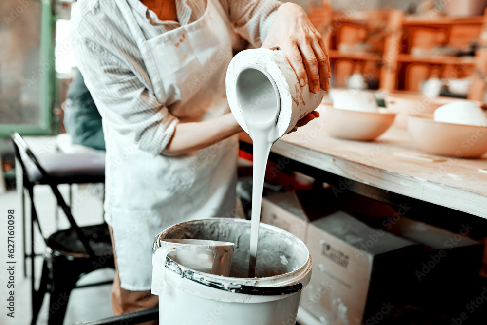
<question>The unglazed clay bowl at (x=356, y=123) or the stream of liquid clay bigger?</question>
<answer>the stream of liquid clay</answer>
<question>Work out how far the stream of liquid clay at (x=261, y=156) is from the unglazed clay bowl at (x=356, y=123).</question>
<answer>0.54m</answer>
